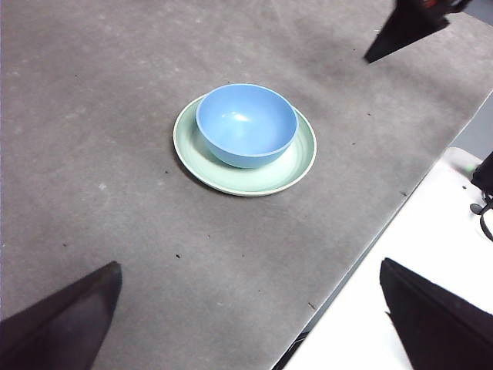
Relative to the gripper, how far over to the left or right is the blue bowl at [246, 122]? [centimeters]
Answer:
left: 0.9
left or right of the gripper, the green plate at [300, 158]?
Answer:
right
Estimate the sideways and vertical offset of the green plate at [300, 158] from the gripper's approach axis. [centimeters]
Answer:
right: 6.8, down: 6.7
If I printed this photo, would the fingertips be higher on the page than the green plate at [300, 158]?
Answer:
no
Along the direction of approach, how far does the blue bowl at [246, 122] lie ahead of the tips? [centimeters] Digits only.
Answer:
41.8
